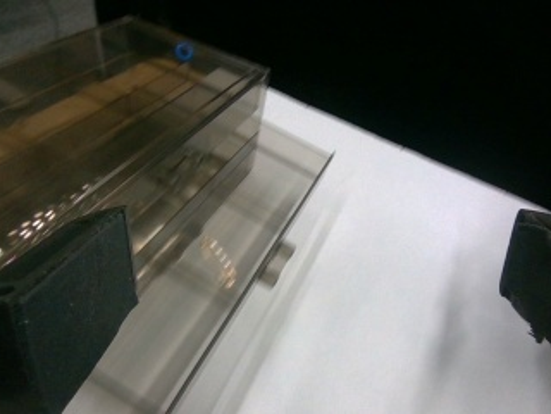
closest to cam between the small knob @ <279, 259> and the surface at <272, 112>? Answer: The small knob @ <279, 259> is the nearer one.
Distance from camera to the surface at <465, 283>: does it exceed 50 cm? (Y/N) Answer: N
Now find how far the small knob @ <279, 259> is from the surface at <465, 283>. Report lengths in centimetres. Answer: ~18.4 cm
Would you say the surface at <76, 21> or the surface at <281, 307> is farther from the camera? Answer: That's the surface at <76, 21>.
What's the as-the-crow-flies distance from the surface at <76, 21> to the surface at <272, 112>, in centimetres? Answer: They're about 163.9 cm apart.
